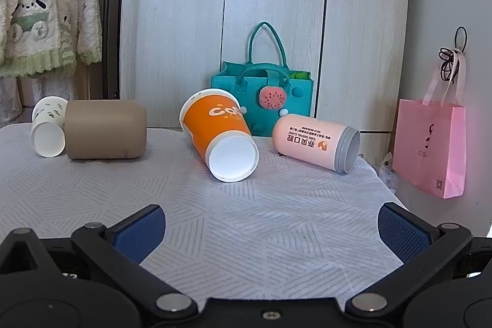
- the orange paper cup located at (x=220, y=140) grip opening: 0.065 meters
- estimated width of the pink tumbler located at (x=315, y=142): 0.057 meters
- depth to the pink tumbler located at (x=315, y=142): 0.419 meters
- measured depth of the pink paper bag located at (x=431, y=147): 0.894 meters
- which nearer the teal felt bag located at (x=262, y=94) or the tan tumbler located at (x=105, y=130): the tan tumbler
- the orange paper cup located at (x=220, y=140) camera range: 0.352 meters
